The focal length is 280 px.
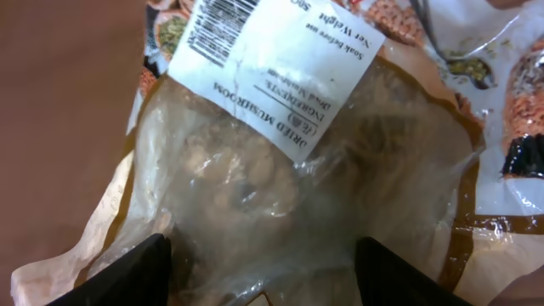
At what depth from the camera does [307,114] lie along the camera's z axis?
0.093 meters

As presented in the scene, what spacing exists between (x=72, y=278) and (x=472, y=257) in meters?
0.151

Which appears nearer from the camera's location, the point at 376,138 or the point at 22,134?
the point at 376,138

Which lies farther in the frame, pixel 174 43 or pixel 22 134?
pixel 22 134

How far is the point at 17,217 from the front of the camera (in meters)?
0.142

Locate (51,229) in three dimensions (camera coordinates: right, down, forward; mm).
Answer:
(-108, 39, 136)

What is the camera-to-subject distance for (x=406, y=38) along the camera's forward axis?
94mm

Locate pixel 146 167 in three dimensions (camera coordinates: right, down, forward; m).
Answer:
(-0.047, 0.006, 0.105)

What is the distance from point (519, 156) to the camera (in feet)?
0.281

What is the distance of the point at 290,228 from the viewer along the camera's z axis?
0.092 metres

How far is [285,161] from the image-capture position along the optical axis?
9.3cm

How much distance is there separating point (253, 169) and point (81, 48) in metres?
0.110

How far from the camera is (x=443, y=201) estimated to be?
3.62 inches

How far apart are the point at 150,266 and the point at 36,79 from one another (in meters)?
0.127

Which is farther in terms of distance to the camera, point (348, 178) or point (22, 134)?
point (22, 134)

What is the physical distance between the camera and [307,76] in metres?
0.093

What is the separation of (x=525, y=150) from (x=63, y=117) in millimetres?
189

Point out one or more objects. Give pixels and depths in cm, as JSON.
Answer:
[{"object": "barcode", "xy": [219, 24], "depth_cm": 9.8}, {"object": "white label", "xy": [280, 76], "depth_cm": 9.4}]
